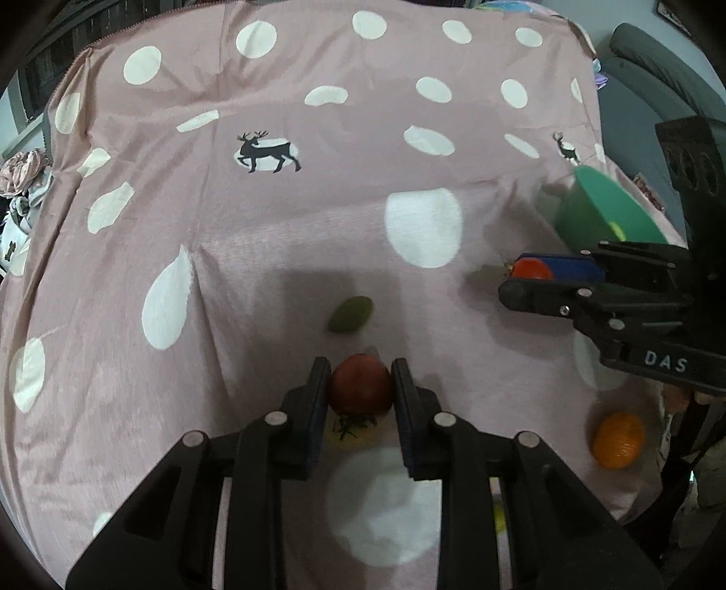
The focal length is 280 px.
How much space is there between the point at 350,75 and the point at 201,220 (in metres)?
0.374

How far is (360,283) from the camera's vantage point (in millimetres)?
181

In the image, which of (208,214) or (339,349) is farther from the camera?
(208,214)

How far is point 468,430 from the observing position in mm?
71

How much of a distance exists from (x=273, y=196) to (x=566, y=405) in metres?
0.280

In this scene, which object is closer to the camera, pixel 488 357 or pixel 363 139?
pixel 488 357

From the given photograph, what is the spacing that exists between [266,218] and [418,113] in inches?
12.53

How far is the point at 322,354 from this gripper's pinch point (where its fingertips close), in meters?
0.034

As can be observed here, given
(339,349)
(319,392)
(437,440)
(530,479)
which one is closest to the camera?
(530,479)

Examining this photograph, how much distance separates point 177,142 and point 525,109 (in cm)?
63.7

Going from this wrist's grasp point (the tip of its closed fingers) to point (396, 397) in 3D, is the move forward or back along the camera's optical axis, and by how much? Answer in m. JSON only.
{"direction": "back", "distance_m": 0.029}

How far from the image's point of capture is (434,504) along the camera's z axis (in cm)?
11.7

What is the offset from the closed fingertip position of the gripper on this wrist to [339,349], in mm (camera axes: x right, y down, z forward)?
(-14, -4, 28)

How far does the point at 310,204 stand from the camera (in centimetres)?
20.1

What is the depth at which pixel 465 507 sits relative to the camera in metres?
0.046

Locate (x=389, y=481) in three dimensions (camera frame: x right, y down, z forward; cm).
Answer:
(1.3, 9.7, 12.2)

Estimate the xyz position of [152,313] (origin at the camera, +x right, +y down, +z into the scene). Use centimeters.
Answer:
(-14.4, 1.1, 14.9)

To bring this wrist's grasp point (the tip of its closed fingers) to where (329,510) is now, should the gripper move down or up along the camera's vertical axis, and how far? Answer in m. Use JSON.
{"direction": "down", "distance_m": 0.070}

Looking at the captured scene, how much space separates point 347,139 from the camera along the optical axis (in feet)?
0.929

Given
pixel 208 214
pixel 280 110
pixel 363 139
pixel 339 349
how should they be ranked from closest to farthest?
1. pixel 339 349
2. pixel 208 214
3. pixel 363 139
4. pixel 280 110

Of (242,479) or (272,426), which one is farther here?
(272,426)

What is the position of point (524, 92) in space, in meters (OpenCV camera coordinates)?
(0.346, -0.441, 0.402)

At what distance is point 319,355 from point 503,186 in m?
0.221

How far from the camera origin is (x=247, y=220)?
17.0 cm

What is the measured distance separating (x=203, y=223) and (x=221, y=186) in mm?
60

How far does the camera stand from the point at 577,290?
0.333ft

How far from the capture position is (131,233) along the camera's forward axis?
0.571 feet
